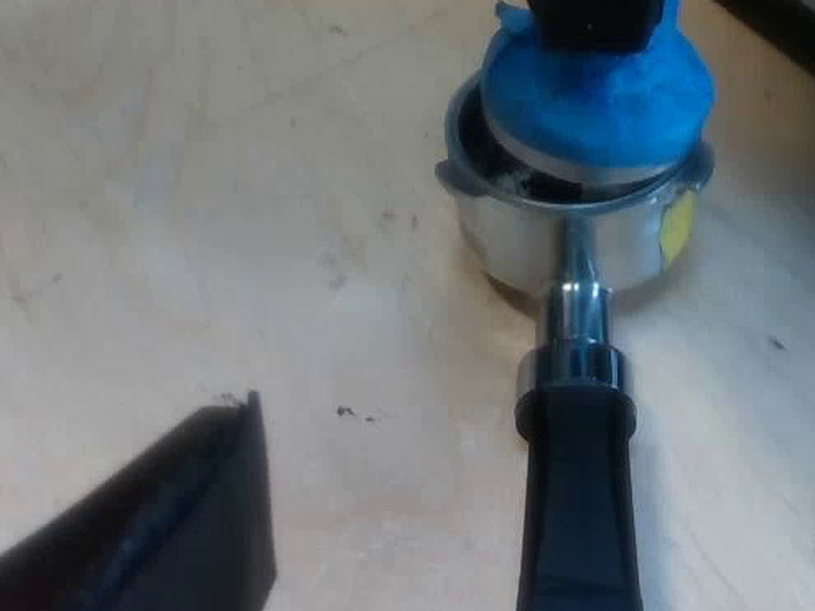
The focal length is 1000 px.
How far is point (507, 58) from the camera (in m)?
0.213
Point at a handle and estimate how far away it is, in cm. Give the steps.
Location: (580, 585)
Opposite edges: (526, 513), (633, 513)
Apparent size = 633 − 526 = 107 px
True size ≈ 2.1 cm
Distance from the camera = focal length × true size / apparent size = 1000 × 2.1 / 107 = 19.6 cm
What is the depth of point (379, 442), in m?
0.228
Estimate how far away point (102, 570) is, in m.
0.071
